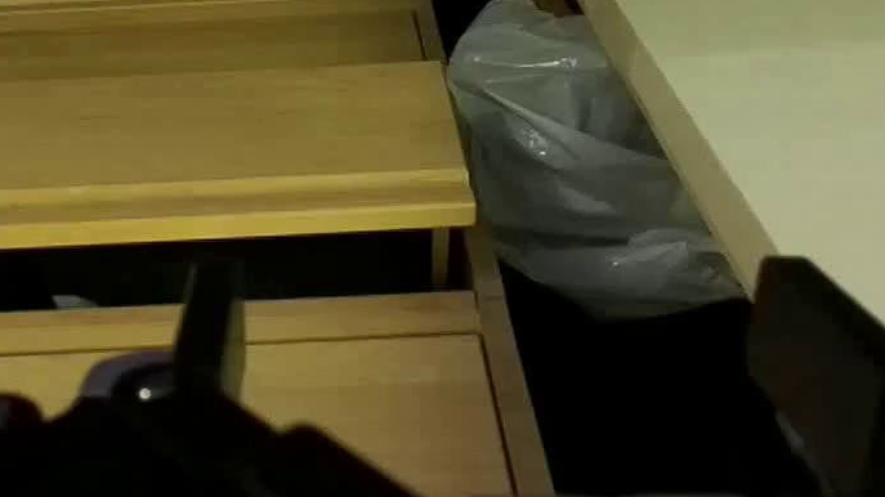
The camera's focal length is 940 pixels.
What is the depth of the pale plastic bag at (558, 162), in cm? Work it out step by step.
True size: about 29.0 cm
Endpoints: (476, 19), (645, 314)
Size in pixels = sqrt((645 - 476)^2 + (314 - 19)^2) = 340 px
Distance = focal length * true size / size in pixels = 940 * 29.0 / 340 = 80.2 cm
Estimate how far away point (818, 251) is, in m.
0.42
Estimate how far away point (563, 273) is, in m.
0.79
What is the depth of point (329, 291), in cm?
66.6
